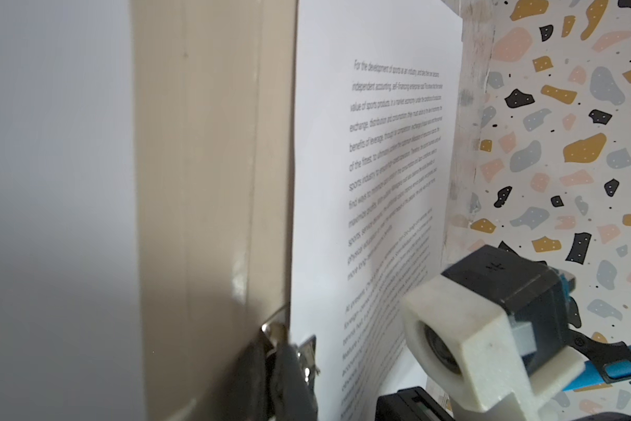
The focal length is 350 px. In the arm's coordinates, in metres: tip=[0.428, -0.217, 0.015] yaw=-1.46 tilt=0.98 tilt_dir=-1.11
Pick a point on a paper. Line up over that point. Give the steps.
Paper: pixel (378, 35)
Going straight down, the gripper lands at: (256, 364)
Gap right in the image ~ 0.077 m
Gap up in the image ~ 0.090 m
Image right, in the arm's axes = (cos(yaw), sin(yaw)) = (cos(-1.46), sin(-1.46)) = (0.111, -0.994)
Image up, in the arm's axes = (-sin(yaw), cos(yaw)) = (0.994, 0.111)
Move = gap right * image right + gap up * image up = 0.077 * (0.111, -0.994) + 0.090 * (0.994, 0.111) = (0.098, -0.067) m
Goal = tip + move = (0.428, -0.217) + (0.098, -0.067) = (0.526, -0.284) m
Length of the move = sqrt(0.098**2 + (-0.067)**2) = 0.119 m
Lined up before the move (within 0.02 m)? 0.119 >= 0.02, so no
